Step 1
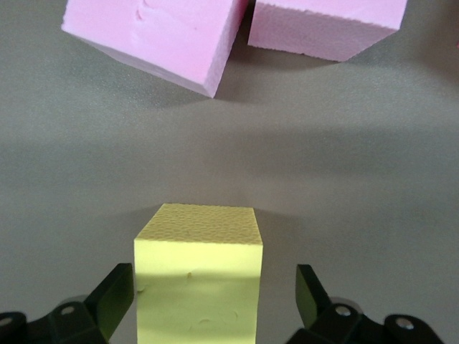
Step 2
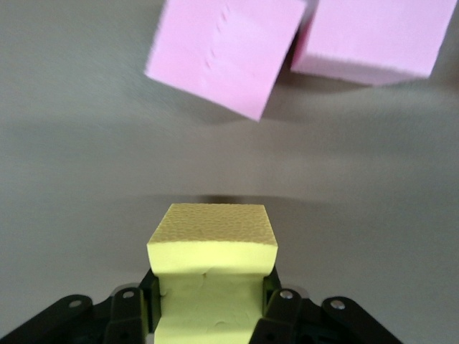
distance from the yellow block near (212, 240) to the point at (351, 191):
12.8 centimeters
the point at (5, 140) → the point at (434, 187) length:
33.3 centimeters
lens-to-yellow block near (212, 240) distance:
12.9 centimeters
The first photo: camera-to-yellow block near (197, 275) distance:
13.2 centimeters
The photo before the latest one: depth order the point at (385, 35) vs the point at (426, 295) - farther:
The point at (426, 295)
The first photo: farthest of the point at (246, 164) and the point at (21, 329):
The point at (246, 164)
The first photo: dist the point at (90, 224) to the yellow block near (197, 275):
10.3 centimeters
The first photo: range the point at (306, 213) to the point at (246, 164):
5.3 centimeters
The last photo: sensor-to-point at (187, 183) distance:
21.7 centimeters
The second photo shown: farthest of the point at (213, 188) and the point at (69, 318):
The point at (213, 188)
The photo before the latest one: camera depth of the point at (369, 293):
20.1 centimeters
